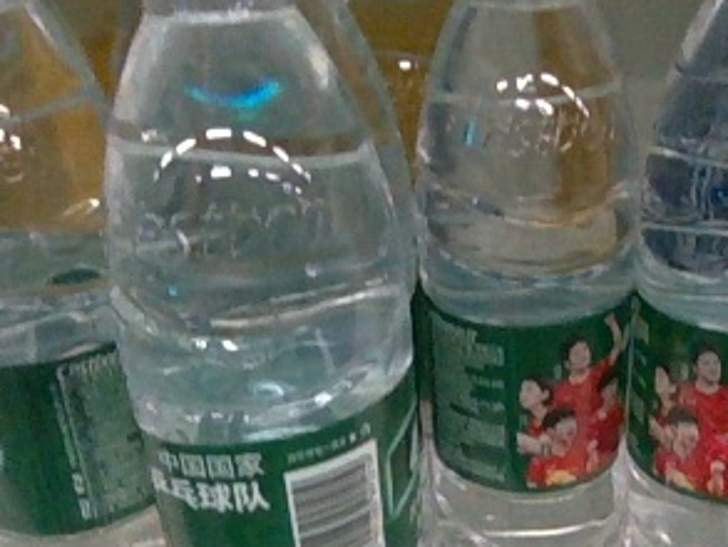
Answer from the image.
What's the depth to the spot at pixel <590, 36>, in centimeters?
25.2 centimeters
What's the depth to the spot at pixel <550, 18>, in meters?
0.247 meters
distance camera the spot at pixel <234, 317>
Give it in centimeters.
19.2 centimeters
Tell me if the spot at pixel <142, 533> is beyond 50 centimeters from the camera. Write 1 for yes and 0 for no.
0
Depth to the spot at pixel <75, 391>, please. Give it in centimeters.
26.7 centimeters
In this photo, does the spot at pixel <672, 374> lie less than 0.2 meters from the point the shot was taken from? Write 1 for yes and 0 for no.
0
